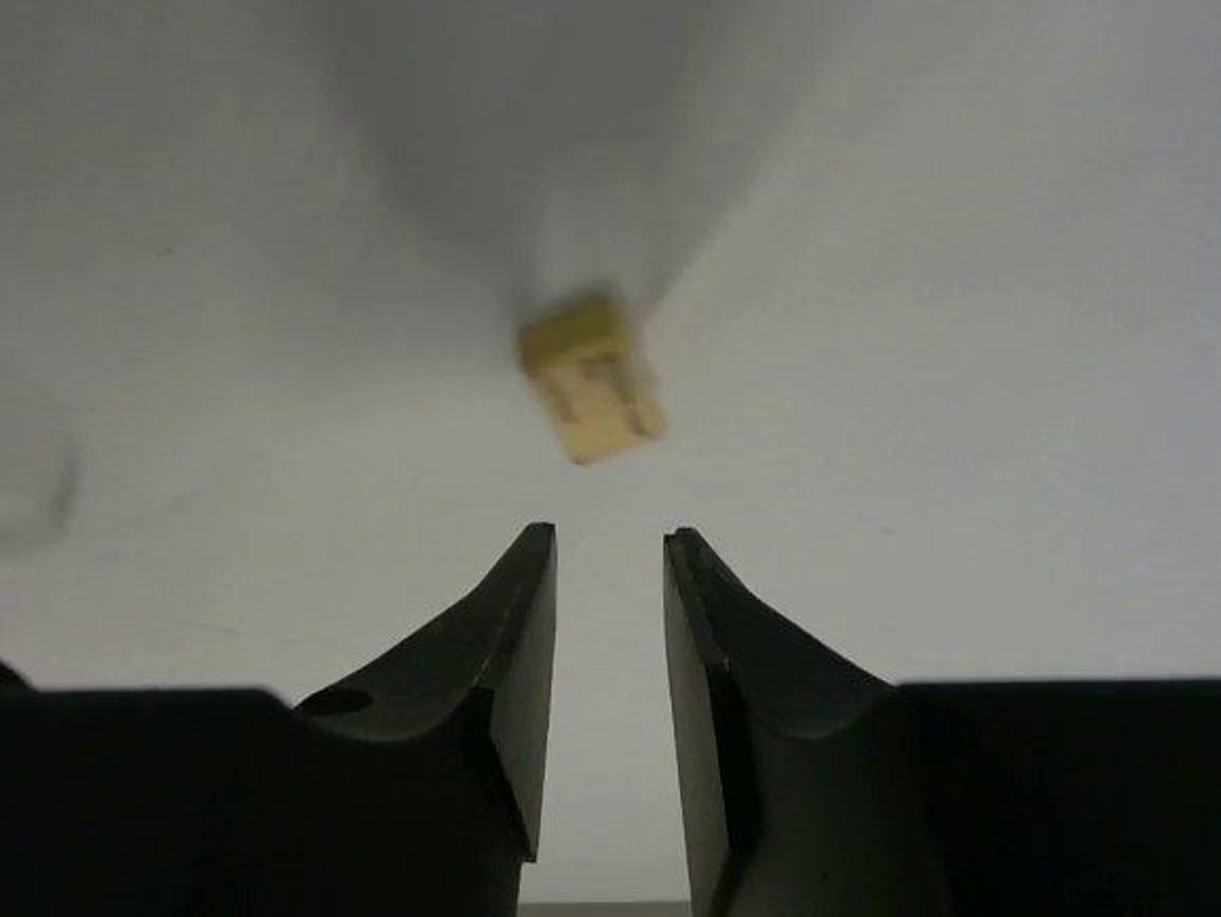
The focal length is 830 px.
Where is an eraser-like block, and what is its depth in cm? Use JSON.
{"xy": [592, 377], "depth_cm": 17.1}
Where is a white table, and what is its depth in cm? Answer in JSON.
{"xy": [989, 225], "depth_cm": 17.3}
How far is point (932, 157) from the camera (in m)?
0.159
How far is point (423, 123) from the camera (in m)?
0.138
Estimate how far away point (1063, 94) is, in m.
0.154
